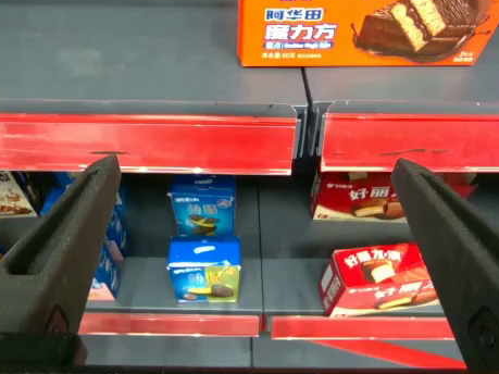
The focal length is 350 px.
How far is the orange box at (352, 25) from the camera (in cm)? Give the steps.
Real size ≈ 18.2 cm
Endpoints: (239, 25), (497, 25)
Size in the image = 497 - 239 = 258 px
Depth = focal length · real size / size in the image = 350 · 18.2 / 258 = 24.7 cm
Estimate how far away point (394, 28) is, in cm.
24.9
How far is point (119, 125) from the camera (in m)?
0.238
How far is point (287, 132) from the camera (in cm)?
24.3
